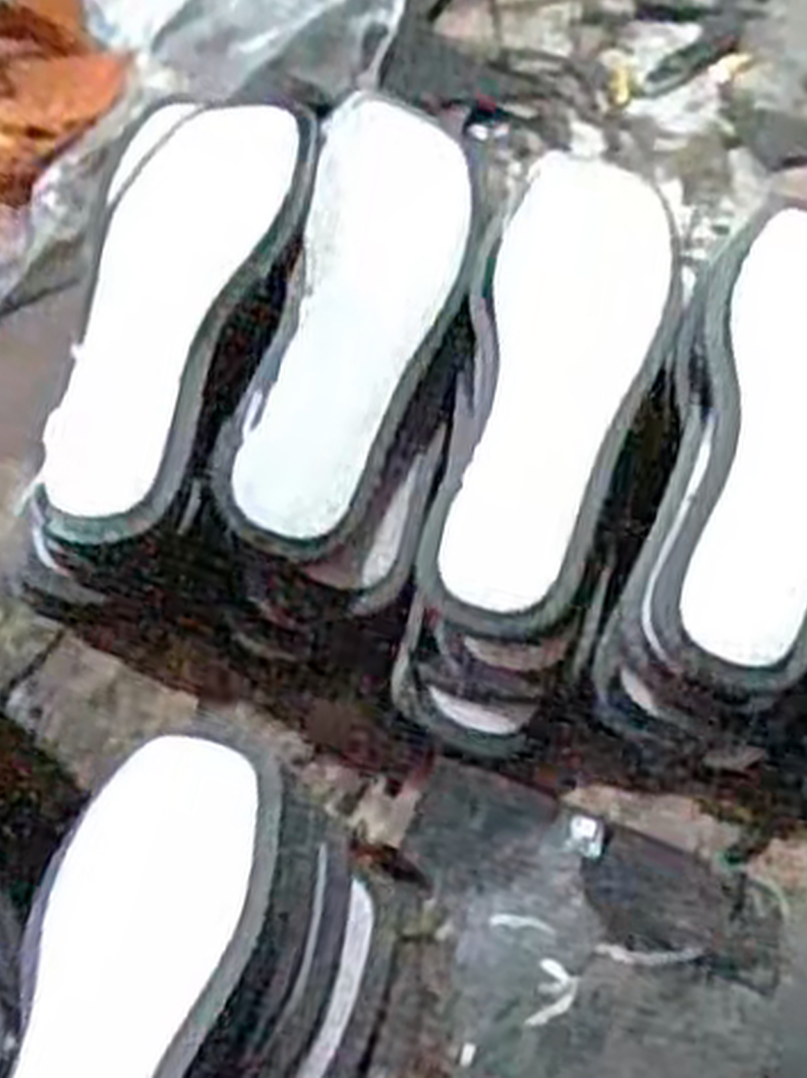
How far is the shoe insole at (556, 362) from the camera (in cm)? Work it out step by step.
Edge pixels: (613, 164), (483, 612)
Real size ≈ 20.1 cm
Size in the image = sqrt((613 - 483)^2 + (612 - 164)^2) = 466 px
Focal length ≈ 1480 px
Depth = focal length * real size / size in the image = 1480 * 20.1 / 466 = 63.8 cm
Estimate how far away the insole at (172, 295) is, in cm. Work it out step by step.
Edge pixels: (250, 103), (63, 539)
Real size ≈ 19.8 cm
Size in the image = sqrt((250 - 63)^2 + (539 - 103)^2) = 474 px
Depth = focal length * real size / size in the image = 1480 * 19.8 / 474 = 61.8 cm
